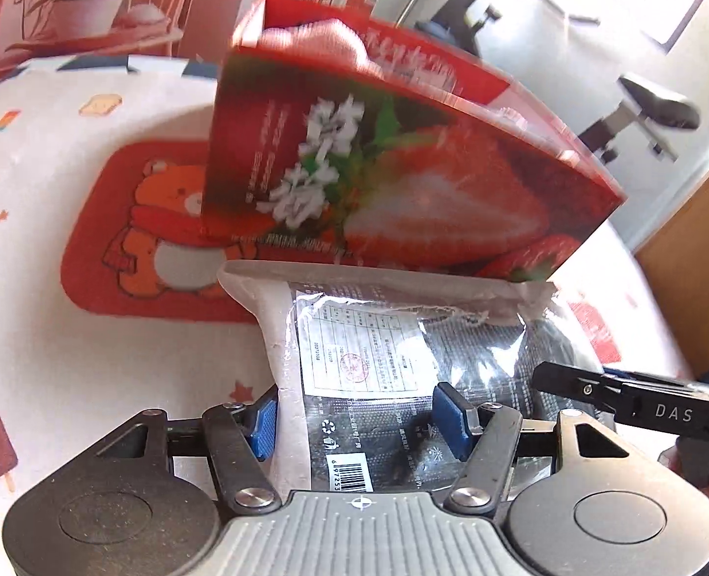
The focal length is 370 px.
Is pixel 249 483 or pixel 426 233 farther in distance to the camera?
pixel 426 233

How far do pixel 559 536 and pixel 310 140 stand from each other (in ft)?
0.625

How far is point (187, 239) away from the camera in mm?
222

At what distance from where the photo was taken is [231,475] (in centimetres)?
6.6

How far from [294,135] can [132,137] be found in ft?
0.640

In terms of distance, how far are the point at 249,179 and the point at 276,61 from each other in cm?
7.1

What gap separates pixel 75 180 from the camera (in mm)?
213

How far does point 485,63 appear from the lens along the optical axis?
114.7 centimetres

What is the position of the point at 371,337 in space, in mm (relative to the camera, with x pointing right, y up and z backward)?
(9, -26, -192)

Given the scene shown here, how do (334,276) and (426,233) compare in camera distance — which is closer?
(334,276)

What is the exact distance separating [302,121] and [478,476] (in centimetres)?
17.1

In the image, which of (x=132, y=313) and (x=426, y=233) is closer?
(x=132, y=313)

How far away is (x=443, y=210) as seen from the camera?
23.4 centimetres

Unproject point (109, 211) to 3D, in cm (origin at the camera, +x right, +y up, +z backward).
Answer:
(-17.0, 5.4, -21.1)

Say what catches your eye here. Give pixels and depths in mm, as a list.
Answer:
- bear mat (138, 235): 209 mm
- bag (369, 363): 182 mm
- box (394, 166): 202 mm

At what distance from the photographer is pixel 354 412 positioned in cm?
16.3

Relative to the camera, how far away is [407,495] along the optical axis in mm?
60

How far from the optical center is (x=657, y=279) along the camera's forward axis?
0.501 metres
